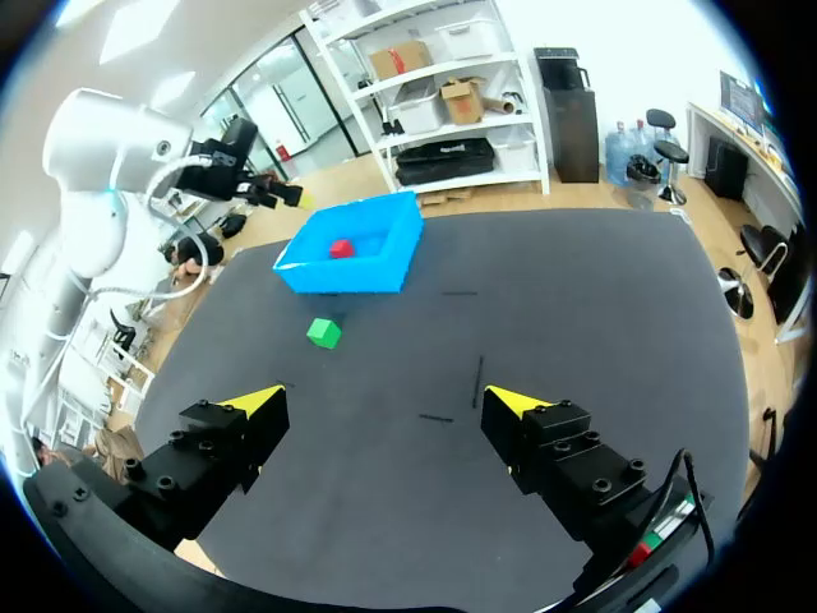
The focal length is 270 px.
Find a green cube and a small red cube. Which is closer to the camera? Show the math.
Green cube: at (324, 332), depth ≈ 35.4 cm
Small red cube: at (341, 248), depth ≈ 46.6 cm
Depths: 35.4 < 46.6
Answer: green cube
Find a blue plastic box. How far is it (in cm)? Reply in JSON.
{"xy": [381, 226], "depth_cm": 49.6}
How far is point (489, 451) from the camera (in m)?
0.211
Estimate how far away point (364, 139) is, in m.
3.319
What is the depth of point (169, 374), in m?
0.507
